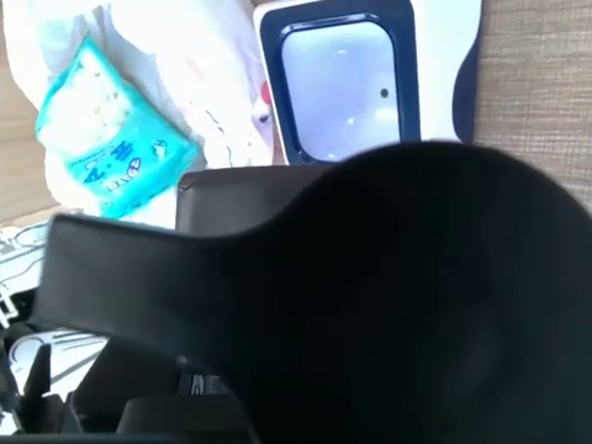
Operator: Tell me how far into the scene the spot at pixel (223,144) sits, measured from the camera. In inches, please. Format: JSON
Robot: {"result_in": 10.8}
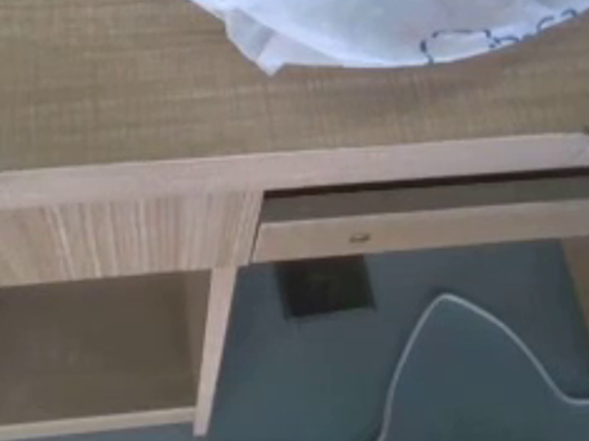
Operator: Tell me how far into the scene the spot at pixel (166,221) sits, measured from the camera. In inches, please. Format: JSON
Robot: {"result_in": 14.4}
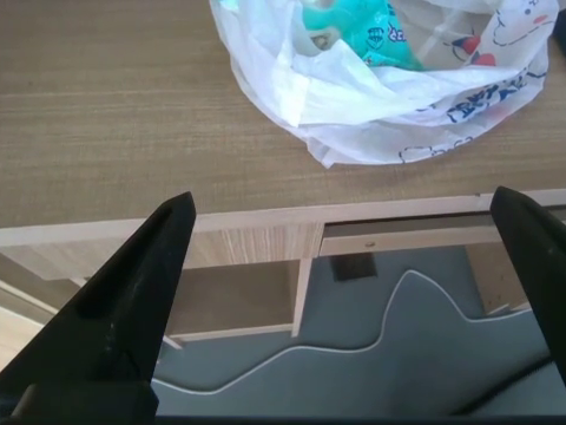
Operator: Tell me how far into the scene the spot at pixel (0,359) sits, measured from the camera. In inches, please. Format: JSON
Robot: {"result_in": 22.1}
